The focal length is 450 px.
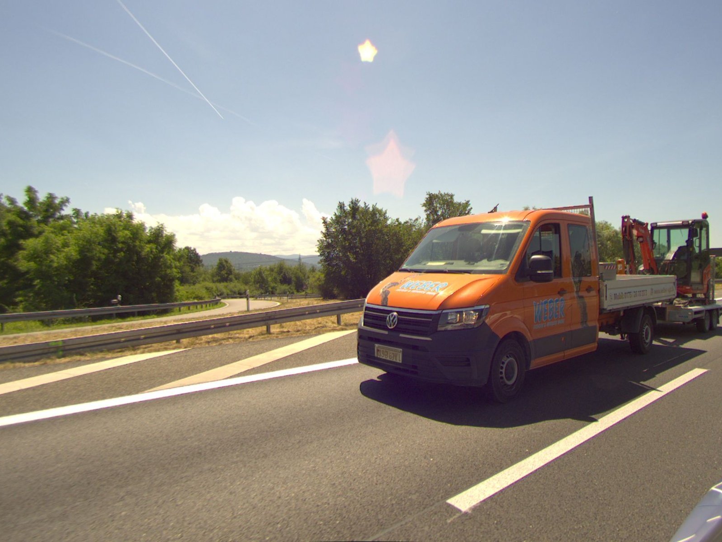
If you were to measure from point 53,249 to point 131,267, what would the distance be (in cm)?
609

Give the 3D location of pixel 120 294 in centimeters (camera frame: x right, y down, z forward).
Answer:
(-1410, 133, 2656)

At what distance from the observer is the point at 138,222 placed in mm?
26735

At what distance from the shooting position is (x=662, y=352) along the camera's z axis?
776 centimetres

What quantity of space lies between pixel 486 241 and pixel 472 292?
241 cm

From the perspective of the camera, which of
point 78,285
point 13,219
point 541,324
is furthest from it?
point 13,219

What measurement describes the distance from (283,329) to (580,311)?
21.0 feet

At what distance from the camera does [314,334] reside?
389 inches

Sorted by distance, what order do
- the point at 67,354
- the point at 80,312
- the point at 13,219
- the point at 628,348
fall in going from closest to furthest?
1. the point at 67,354
2. the point at 628,348
3. the point at 80,312
4. the point at 13,219

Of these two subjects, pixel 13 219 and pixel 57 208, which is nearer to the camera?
pixel 13 219

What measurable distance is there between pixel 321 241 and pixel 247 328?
30.5m

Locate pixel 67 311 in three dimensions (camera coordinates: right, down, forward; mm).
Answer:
(-12942, 1716, 19959)

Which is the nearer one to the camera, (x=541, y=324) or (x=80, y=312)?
(x=541, y=324)

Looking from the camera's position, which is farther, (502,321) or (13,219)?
(13,219)

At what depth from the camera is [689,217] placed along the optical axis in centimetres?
1123

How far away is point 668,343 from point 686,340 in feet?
1.69

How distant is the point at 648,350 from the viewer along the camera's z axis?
26.1 feet

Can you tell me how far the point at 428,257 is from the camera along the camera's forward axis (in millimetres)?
6814

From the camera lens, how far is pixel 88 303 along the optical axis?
25.8 meters

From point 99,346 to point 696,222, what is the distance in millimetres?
13553

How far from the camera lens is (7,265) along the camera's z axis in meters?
29.4

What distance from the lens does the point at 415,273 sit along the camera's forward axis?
20.8ft

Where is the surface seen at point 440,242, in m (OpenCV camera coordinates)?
(1.24, -0.42, 6.94)
